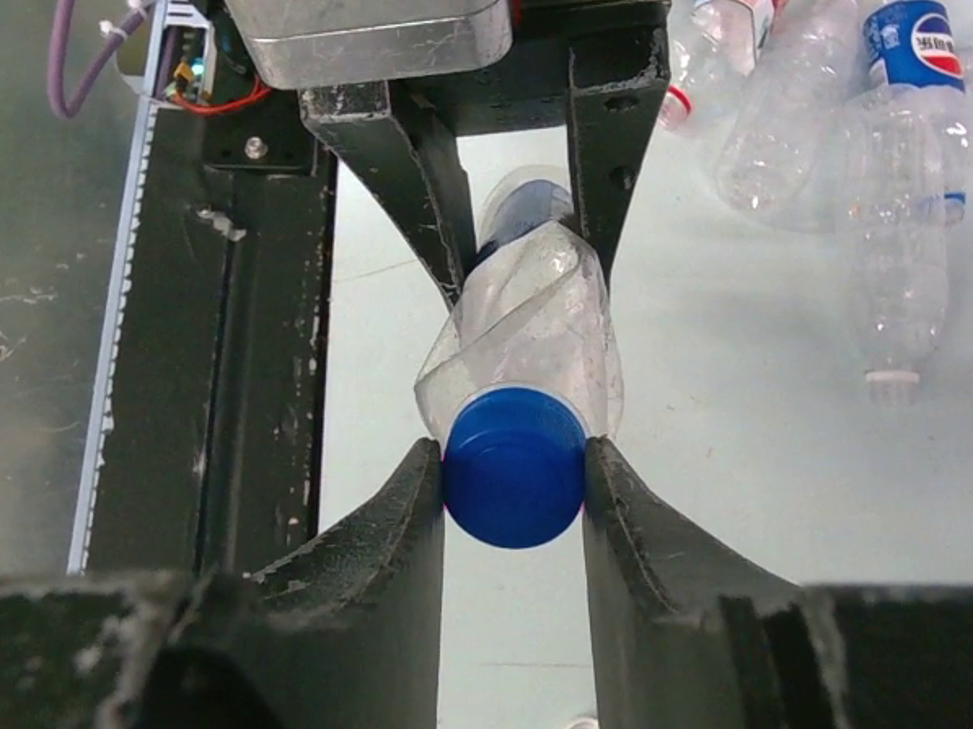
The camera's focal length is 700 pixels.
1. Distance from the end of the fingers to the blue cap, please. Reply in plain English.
About 16 mm from the blue cap.
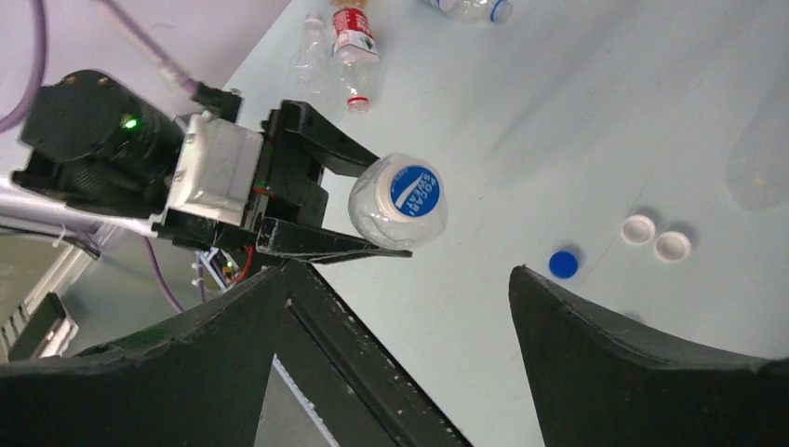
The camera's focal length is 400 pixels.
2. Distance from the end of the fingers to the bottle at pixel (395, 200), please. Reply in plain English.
About 47 mm from the bottle at pixel (395, 200).
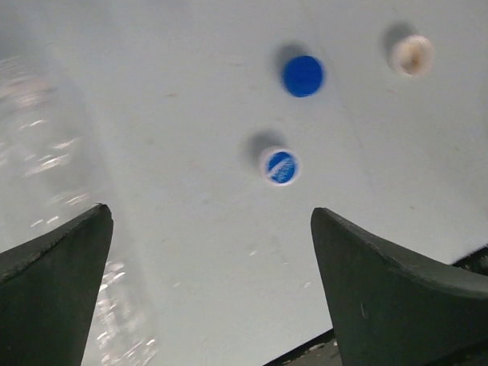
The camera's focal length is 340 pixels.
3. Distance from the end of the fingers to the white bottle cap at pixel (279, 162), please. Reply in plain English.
About 122 mm from the white bottle cap at pixel (279, 162).
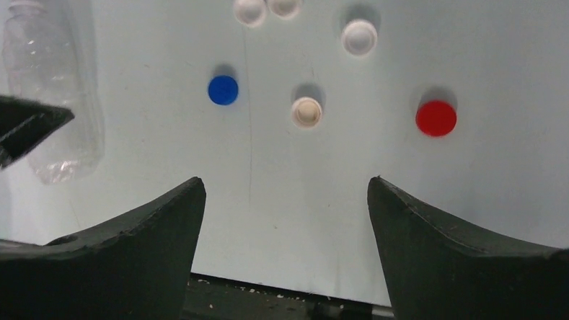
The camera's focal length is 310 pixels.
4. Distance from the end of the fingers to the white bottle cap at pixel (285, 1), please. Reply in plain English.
About 206 mm from the white bottle cap at pixel (285, 1).
